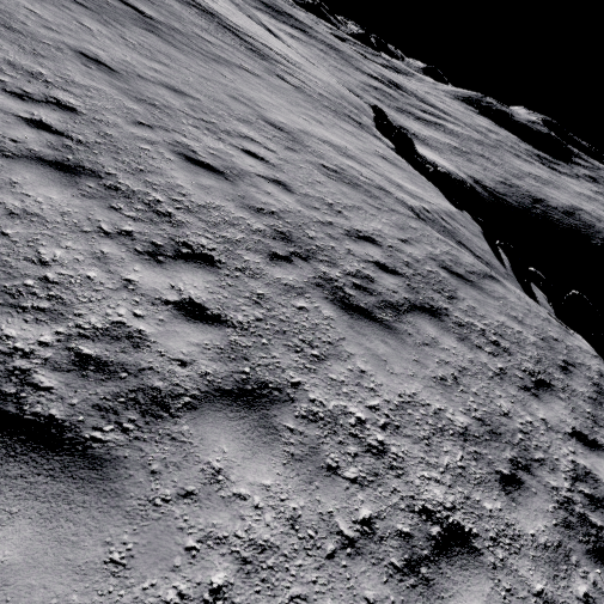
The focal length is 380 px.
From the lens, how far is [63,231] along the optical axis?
4246mm

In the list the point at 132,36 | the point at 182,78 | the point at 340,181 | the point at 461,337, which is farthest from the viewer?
the point at 132,36

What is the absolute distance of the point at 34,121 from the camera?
5837 millimetres

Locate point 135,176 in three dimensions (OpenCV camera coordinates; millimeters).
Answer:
(-2461, -1837, 5856)

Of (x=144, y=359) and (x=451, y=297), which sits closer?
(x=144, y=359)

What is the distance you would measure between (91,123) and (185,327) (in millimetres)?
4749

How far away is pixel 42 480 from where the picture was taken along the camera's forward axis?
2347mm

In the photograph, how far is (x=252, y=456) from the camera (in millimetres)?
3073

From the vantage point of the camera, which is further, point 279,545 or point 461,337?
point 461,337

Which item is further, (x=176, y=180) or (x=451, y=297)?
(x=451, y=297)

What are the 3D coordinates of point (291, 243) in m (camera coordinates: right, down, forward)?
(-0.17, -0.93, 6.33)

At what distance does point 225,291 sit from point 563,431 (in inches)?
205

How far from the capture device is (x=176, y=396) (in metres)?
3.22

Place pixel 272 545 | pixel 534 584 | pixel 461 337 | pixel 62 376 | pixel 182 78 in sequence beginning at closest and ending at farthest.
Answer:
pixel 272 545
pixel 62 376
pixel 534 584
pixel 461 337
pixel 182 78

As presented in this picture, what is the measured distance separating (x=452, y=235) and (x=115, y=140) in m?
9.72

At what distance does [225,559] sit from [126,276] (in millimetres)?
2921

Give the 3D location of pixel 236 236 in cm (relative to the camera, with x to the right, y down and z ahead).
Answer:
(-97, -95, 575)

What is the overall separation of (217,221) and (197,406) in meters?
3.35

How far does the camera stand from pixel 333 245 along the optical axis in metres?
6.95

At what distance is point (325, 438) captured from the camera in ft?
11.6

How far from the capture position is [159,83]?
9824 mm

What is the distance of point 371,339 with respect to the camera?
5.15 metres

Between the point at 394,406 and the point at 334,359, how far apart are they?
34.1 inches
